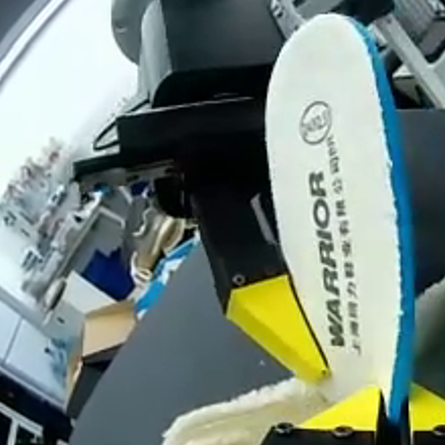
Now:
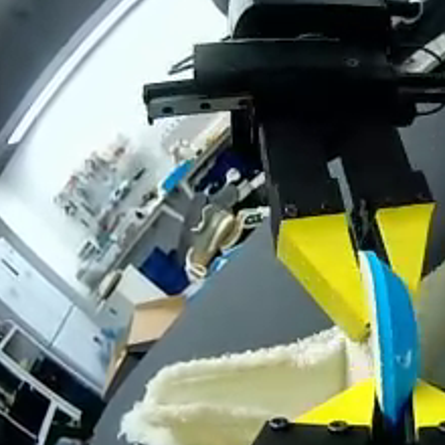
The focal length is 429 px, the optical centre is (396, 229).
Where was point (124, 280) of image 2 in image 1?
[69, 287]
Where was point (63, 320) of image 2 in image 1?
[13, 335]
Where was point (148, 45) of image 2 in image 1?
[78, 45]
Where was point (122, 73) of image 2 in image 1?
[52, 74]
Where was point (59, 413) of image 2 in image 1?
[21, 431]
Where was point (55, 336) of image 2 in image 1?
[7, 352]
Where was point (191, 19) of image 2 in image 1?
hidden
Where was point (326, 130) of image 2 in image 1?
moved
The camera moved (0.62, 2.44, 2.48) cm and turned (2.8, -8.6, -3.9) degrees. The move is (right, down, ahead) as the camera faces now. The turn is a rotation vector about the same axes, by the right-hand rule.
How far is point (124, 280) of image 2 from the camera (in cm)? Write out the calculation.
Match in image 1: (69, 287)
Lens distortion: too large to triangulate
Estimated depth ≈ 297.1 cm
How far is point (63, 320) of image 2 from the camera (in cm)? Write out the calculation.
Match in image 1: (13, 335)
Lens distortion: too large to triangulate
Estimated depth ≈ 308.3 cm
